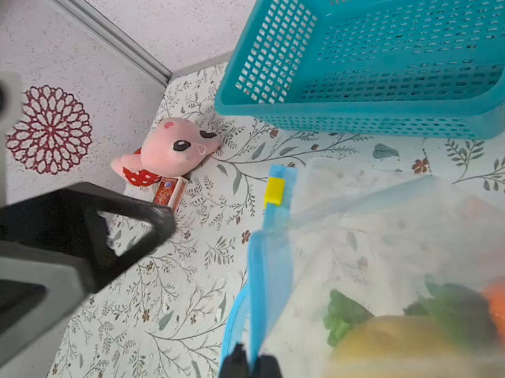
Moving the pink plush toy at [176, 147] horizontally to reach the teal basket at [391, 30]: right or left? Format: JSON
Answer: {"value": "right"}
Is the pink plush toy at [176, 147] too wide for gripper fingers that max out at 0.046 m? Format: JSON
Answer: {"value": true}
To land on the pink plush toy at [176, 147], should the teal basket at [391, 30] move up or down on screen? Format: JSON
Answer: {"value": "down"}
